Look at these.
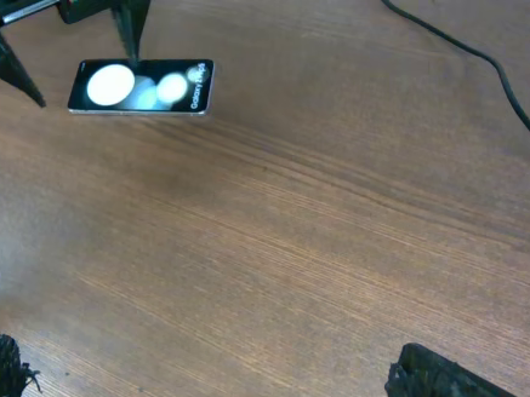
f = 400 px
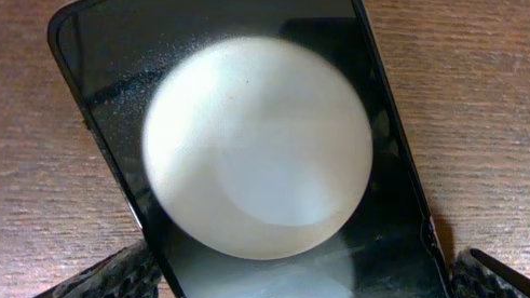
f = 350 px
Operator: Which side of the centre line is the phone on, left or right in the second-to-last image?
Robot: Left.
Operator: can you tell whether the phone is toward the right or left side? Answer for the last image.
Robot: Right.
